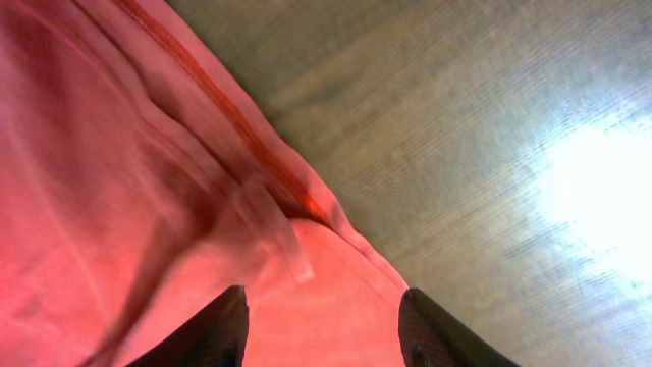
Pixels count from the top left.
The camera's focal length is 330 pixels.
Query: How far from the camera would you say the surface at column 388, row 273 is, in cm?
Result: Approximately 15.5 centimetres.
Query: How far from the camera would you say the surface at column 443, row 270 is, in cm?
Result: Approximately 15.3 centimetres.
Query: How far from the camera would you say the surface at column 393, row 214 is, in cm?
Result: Approximately 14.8 centimetres.
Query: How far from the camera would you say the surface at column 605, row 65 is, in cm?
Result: Approximately 11.7 centimetres.
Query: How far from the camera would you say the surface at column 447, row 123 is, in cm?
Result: Approximately 13.2 centimetres.
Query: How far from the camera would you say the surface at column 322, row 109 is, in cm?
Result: Approximately 13.7 centimetres.
